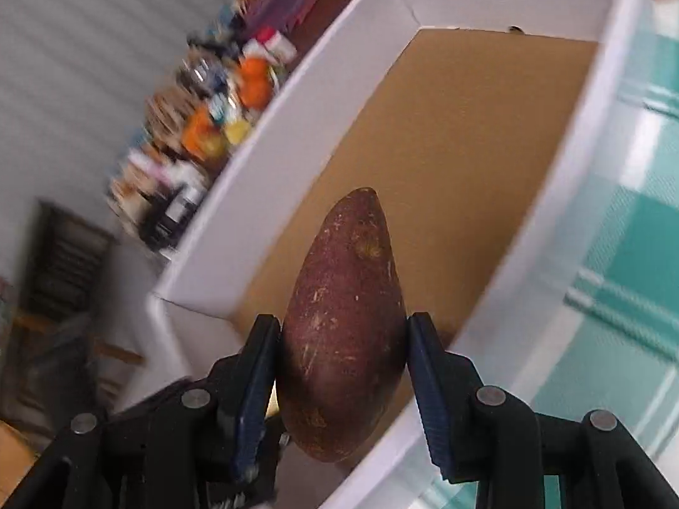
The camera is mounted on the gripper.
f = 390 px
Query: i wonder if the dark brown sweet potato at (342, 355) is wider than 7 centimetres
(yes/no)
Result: No
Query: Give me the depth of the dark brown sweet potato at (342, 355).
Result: 10.0 centimetres
